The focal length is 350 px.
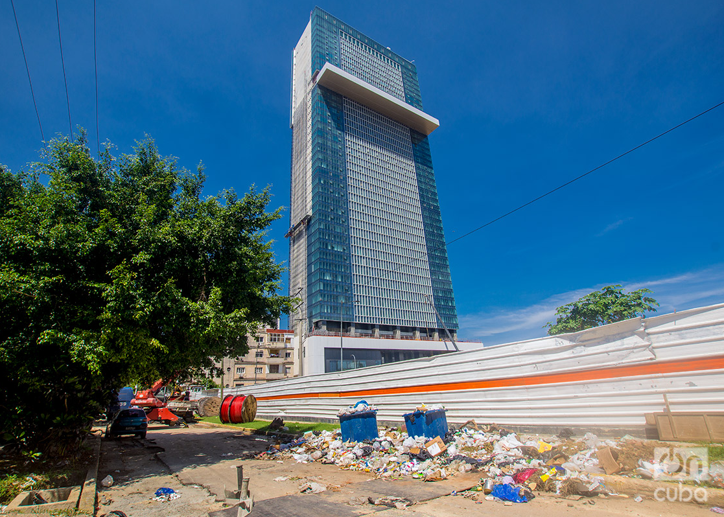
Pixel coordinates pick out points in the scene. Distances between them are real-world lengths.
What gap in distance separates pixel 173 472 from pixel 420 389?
8.10 meters

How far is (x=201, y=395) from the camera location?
38.5 metres

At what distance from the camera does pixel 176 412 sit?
28.1 m

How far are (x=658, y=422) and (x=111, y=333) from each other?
1246cm

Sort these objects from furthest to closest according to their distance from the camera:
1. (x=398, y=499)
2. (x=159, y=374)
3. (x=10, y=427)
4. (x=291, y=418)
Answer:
(x=291, y=418)
(x=159, y=374)
(x=10, y=427)
(x=398, y=499)

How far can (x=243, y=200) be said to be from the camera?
13.0 metres

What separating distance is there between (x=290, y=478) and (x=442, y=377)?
240 inches

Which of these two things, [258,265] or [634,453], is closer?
[634,453]

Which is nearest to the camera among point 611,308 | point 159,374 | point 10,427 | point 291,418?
point 10,427

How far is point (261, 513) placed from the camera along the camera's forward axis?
223 inches

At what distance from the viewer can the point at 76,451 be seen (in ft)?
34.0

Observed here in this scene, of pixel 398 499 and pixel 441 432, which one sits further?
pixel 441 432

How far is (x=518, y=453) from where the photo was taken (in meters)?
7.81

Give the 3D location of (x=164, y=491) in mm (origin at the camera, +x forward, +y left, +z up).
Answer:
(7381, 4114, -4851)

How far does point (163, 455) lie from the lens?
12.6 m

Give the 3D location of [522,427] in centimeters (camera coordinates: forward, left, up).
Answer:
(971, -438, -464)

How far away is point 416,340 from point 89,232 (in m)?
75.5

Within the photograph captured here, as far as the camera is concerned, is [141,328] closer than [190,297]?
Yes

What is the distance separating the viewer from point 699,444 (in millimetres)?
6303

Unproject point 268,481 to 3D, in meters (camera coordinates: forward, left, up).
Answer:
(8.04, 2.12, -5.06)

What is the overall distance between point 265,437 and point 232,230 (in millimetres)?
10516

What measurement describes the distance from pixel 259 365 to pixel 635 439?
66851mm

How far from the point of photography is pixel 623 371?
801 cm
